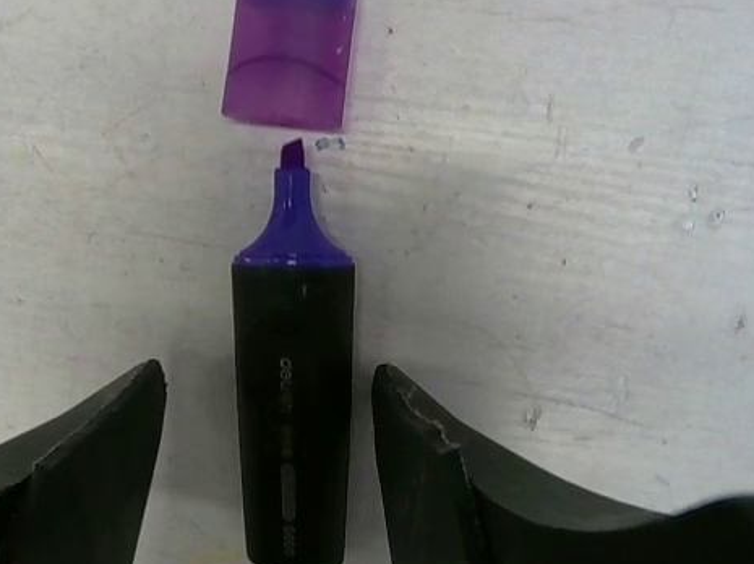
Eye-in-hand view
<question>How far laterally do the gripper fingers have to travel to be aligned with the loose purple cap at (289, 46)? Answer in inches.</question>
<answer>right: 0.2 in</answer>
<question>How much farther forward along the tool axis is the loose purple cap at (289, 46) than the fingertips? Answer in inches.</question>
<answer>about 1.7 in</answer>
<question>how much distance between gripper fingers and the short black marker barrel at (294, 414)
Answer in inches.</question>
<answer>about 0.5 in</answer>
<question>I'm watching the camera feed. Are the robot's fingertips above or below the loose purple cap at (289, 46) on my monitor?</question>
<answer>below</answer>
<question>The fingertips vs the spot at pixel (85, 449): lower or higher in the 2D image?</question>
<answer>higher</answer>
